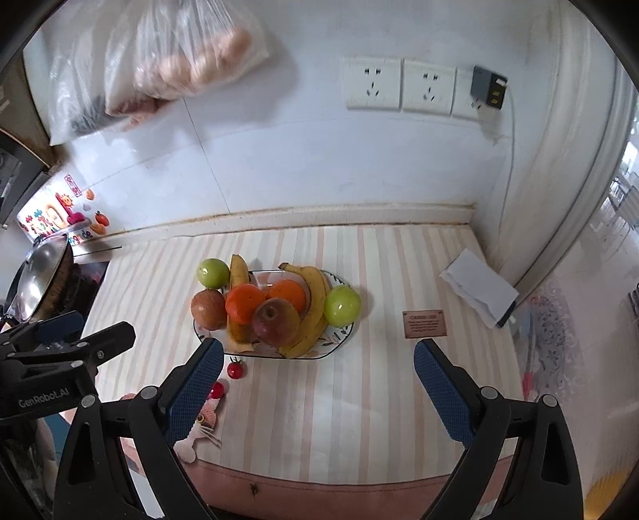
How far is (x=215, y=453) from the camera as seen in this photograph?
281 millimetres

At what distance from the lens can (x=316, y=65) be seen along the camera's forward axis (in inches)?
10.64

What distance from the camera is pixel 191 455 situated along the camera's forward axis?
0.276m

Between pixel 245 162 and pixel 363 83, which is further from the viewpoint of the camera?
pixel 245 162

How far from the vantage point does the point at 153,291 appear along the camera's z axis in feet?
1.573

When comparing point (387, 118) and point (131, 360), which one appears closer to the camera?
point (387, 118)

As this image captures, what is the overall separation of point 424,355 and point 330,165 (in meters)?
0.404

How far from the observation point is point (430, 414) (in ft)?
0.954

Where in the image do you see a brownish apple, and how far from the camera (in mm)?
(208,309), 360 mm

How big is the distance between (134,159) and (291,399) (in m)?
0.562

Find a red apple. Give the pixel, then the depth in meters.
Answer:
(276, 322), 0.305 meters

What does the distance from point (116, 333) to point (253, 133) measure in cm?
38.0

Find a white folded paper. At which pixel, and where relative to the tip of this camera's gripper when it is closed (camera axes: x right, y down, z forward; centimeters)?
[479, 288], offset (29.3, -0.6, 24.9)

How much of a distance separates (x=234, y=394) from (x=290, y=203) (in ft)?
1.258

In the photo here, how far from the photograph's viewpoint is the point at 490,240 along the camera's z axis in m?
0.445

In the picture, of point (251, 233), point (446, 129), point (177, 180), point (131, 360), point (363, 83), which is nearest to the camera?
point (363, 83)

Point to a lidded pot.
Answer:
(40, 280)

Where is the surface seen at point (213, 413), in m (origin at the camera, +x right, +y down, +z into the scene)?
(-0.165, 0.226, 0.322)

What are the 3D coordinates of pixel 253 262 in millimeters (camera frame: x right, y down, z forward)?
(-132, -19, 496)

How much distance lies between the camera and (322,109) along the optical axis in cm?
33.4

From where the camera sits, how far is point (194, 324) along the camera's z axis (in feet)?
1.271

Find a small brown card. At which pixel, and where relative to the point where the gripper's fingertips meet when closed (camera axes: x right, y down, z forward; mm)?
(424,323), offset (177, 50, 249)

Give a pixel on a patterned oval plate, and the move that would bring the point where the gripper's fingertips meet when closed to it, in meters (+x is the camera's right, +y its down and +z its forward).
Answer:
[343,334], offset (0.037, 0.057, 0.232)
